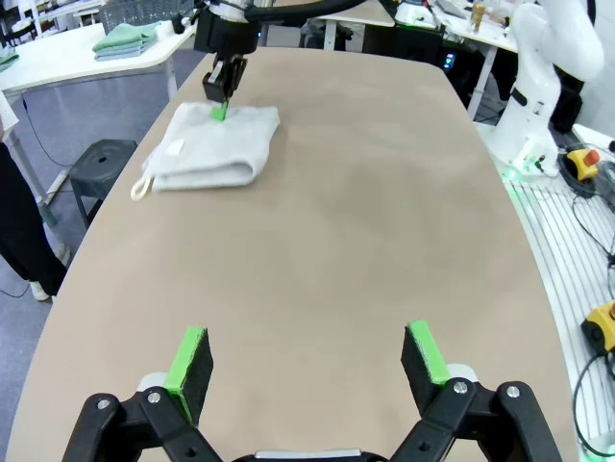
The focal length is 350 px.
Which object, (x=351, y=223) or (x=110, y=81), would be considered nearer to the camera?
(x=351, y=223)

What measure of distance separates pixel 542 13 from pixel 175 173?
2.576ft

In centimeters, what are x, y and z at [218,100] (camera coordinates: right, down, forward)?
(-13.0, -20.0, 47.5)

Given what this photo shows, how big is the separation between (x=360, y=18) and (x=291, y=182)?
1.232 m

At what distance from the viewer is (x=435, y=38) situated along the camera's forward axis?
149.0 centimetres

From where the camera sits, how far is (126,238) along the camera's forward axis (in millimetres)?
394

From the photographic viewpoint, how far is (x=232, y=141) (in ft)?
1.572

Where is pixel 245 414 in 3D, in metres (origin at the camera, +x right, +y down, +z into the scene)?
(-0.054, 0.155, 0.276)

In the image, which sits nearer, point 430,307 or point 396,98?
point 430,307

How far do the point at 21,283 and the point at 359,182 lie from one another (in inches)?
67.28

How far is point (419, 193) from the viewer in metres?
0.470

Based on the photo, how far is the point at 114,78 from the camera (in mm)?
2672

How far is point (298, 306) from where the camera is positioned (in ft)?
1.147

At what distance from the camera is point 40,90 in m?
2.643

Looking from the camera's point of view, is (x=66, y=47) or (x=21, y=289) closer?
(x=66, y=47)

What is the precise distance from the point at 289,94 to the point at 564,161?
0.775m

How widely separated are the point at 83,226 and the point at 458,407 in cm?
191.6

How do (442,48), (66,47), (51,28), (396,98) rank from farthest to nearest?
1. (51,28)
2. (442,48)
3. (66,47)
4. (396,98)

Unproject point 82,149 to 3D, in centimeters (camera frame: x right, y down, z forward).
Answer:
(-151.8, -58.9, 196.3)

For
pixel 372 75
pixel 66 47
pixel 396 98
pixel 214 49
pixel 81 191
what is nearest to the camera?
pixel 214 49

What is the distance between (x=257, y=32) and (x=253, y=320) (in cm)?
37.8

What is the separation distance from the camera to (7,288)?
1259 millimetres

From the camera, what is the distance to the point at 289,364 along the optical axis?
1.017 feet
